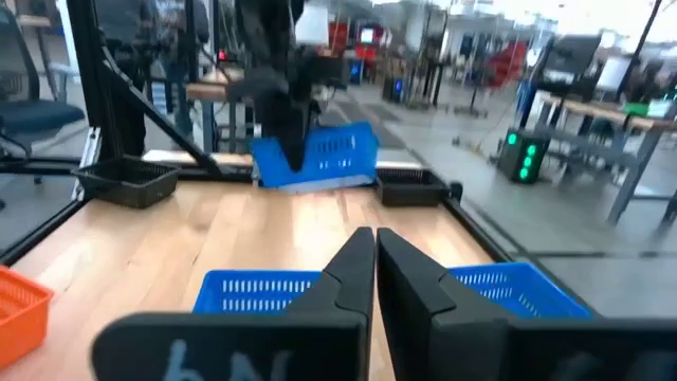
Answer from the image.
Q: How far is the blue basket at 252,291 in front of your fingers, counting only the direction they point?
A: Approx. 230 millimeters
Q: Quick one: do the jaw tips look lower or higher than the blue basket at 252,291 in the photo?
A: Higher
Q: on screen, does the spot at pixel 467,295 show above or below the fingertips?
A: Below
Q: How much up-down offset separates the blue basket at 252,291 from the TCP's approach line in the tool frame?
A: Down: 194 millimeters
